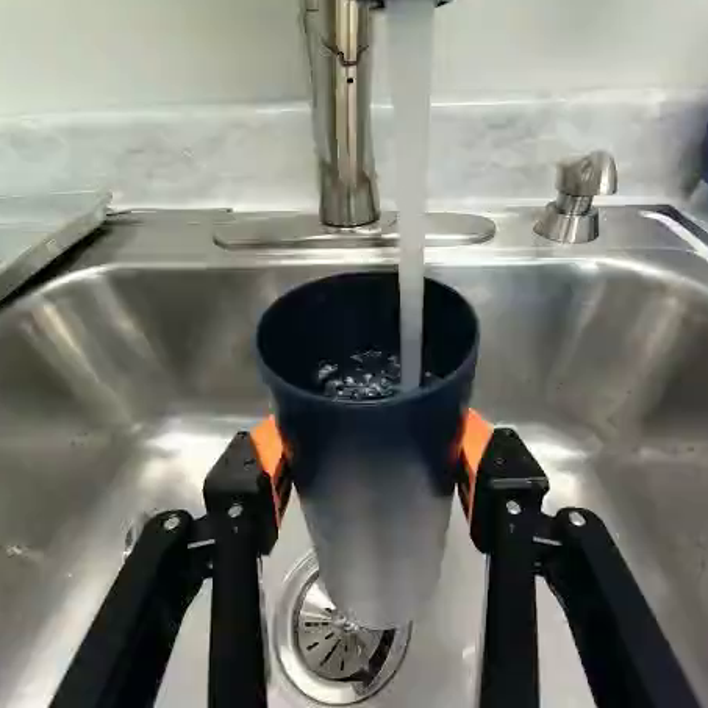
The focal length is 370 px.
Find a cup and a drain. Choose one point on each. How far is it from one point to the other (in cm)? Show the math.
Cup: at (372, 575), depth ≈ 13.5 cm
Drain: at (341, 661), depth ≈ 29.1 cm
Difference across the image ≈ 16.6 cm
Depth difference = 29.1 - 13.5 = 15.6 cm
Total distance = √(difference across the image² + depth difference²) = √(16.6² + 15.6²) = 22.8 cm
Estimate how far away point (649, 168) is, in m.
0.373
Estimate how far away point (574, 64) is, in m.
0.348
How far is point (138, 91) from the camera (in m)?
0.381
